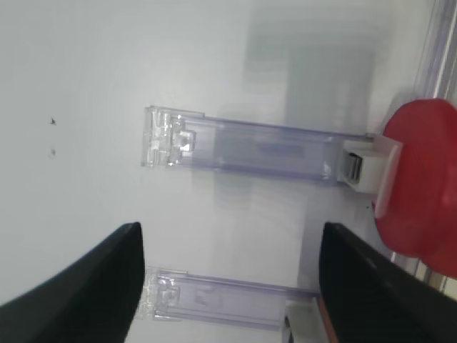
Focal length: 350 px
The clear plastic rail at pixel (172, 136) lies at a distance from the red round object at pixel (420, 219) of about 0.148 m.
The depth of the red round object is 0.160 m.
